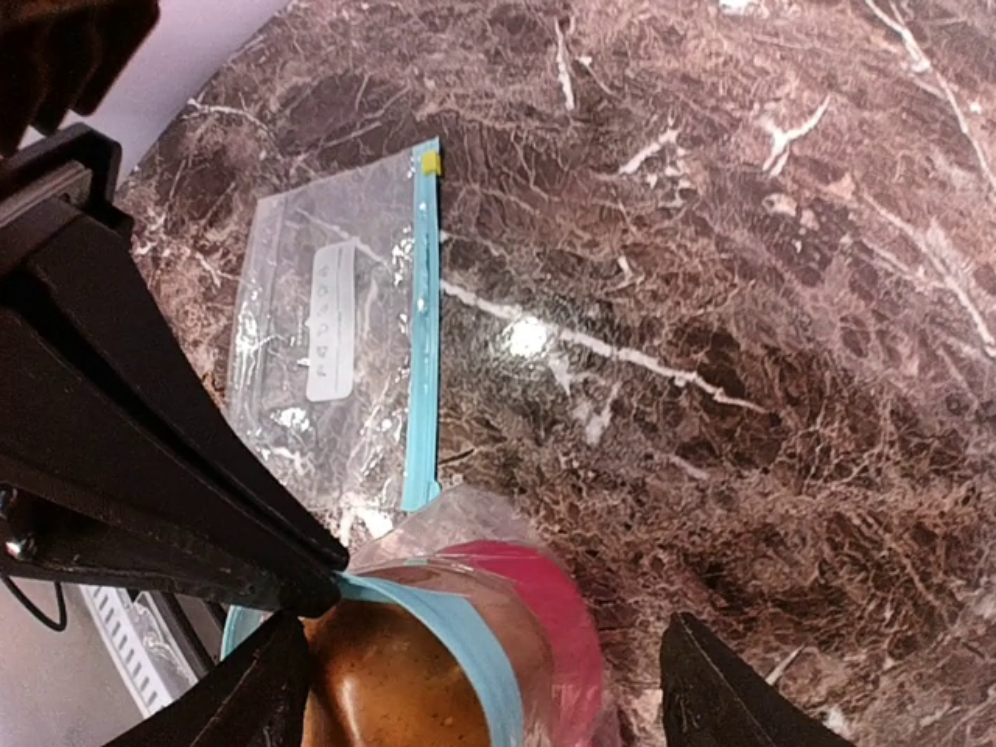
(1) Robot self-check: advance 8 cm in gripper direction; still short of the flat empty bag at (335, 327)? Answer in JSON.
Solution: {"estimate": true}
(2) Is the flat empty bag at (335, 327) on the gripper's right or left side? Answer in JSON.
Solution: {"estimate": "left"}
